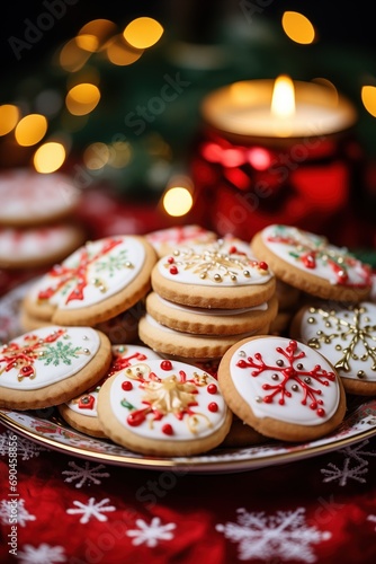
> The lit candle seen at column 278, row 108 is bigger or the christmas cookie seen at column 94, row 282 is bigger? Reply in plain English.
The lit candle is larger.
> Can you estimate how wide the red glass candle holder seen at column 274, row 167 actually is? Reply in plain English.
I'd say 107 millimetres.
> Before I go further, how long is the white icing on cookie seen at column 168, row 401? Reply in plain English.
I make the white icing on cookie seen at column 168, row 401 about 54 millimetres.
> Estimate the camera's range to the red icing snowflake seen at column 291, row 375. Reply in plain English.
Around 475 millimetres.
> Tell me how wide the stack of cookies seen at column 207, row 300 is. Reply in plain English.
71 millimetres wide.
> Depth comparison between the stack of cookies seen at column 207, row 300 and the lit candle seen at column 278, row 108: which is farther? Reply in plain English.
That would be the lit candle.
